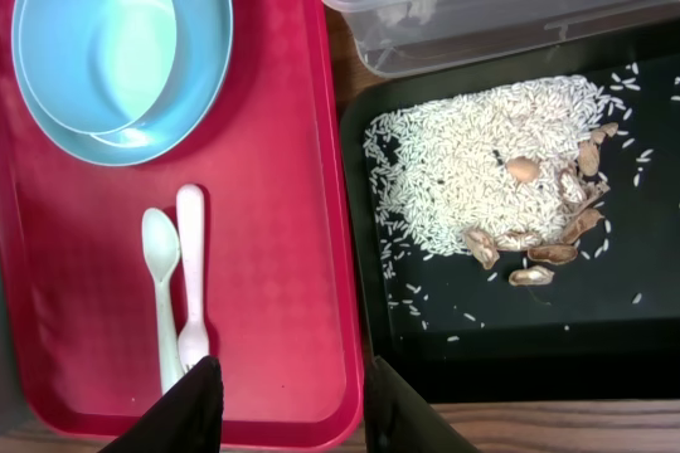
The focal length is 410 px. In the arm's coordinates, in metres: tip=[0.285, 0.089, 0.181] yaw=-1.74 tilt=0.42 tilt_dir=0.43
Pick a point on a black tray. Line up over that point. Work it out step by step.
Black tray: at (649, 315)
Where the gripper would land: (358, 260)
Offset right in the picture ≈ 0.167 m
Offset up in the picture ≈ -0.028 m
Picture right, in the arm's axes = (cos(yaw), sin(yaw)) = (cos(-1.74), sin(-1.74)) = (-0.168, -0.986)
Picture up, in the arm's axes = (-sin(yaw), cos(yaw)) = (0.986, -0.168)
Move = offset right · picture right + offset up · picture up = 0.167 · (-0.168, -0.986) + (-0.028) · (0.986, -0.168) = (-0.056, -0.160) m
New position = tip + move = (0.285, 0.089) + (-0.056, -0.160) = (0.229, -0.071) m
Length of the move = √((-0.056)² + (-0.160)²) = 0.170 m
Lined up to begin with (within 0.02 m)? 0.170 ≥ 0.02, so no
